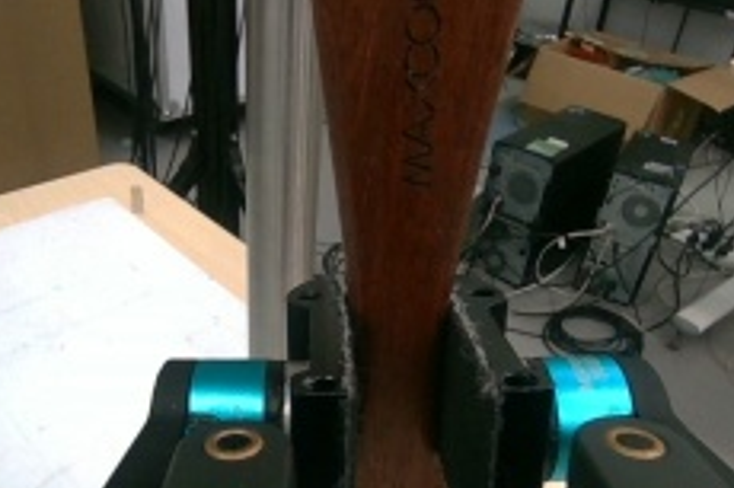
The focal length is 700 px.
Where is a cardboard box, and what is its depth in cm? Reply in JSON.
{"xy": [585, 65], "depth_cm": 247.7}
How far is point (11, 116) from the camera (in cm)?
194.1
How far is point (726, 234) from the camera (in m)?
2.01
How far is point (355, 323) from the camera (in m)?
0.09
